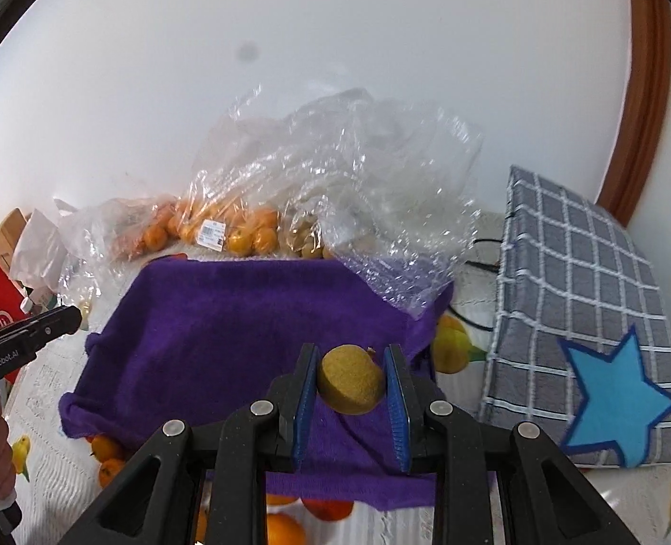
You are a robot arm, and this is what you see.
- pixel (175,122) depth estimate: 0.367 m.
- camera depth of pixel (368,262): 0.280 m.
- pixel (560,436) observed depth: 0.143 m.
